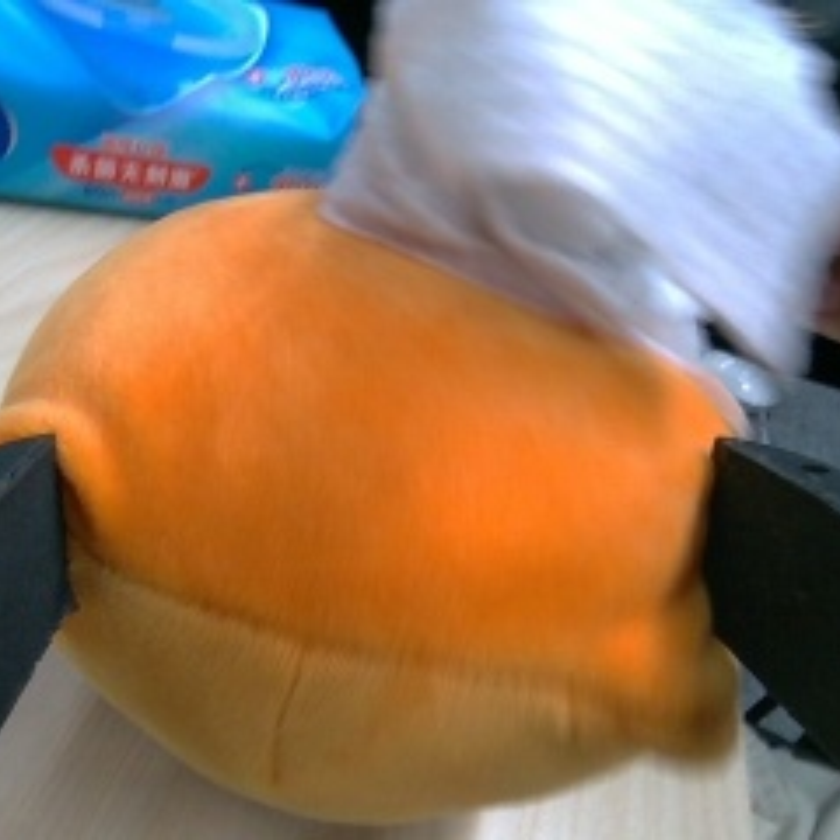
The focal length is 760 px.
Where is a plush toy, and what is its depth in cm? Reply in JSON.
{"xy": [386, 453], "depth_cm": 8.3}
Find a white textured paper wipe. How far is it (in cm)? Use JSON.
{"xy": [603, 155], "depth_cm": 8.7}
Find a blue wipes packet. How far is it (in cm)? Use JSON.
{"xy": [124, 106], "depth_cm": 28.5}
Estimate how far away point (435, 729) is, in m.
0.096
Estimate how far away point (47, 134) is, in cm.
28.5
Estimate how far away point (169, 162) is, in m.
0.299
